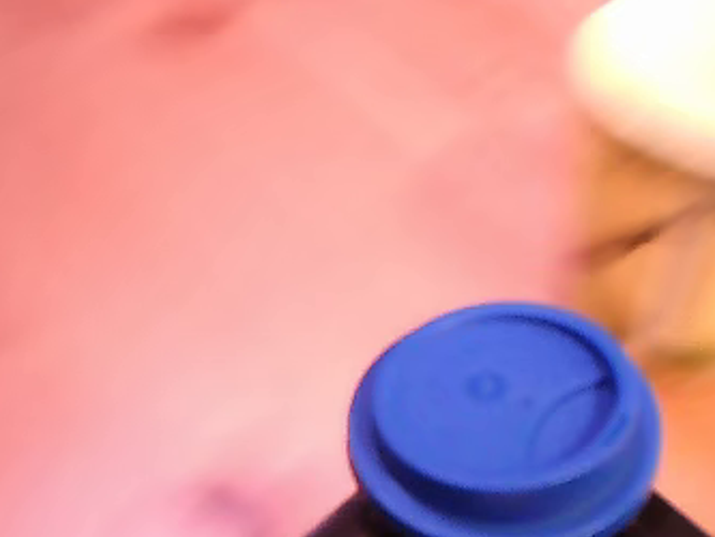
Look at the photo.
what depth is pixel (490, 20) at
38.8 centimetres
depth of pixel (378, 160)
32.6 centimetres
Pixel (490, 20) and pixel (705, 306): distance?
19.8 centimetres
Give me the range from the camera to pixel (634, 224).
22.0 centimetres
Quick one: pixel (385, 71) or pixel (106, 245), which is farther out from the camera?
pixel (385, 71)
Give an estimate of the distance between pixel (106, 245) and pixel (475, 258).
11.0 centimetres
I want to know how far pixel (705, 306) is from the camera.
22.6 centimetres
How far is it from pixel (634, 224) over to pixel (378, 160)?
12.3 centimetres
